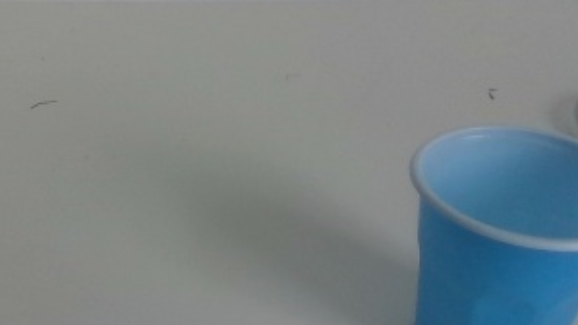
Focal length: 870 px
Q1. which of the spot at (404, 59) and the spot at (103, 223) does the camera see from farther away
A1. Between the spot at (404, 59) and the spot at (103, 223), the more distant from the lens is the spot at (404, 59).

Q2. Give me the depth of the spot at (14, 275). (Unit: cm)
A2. The spot at (14, 275) has a depth from the camera of 36.7 centimetres.

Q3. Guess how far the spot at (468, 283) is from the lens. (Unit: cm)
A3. Seen from the camera, the spot at (468, 283) lies at a depth of 30.5 centimetres.

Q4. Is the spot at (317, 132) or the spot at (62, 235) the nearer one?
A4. Between the spot at (317, 132) and the spot at (62, 235), the one that comes first in depth is the spot at (62, 235).

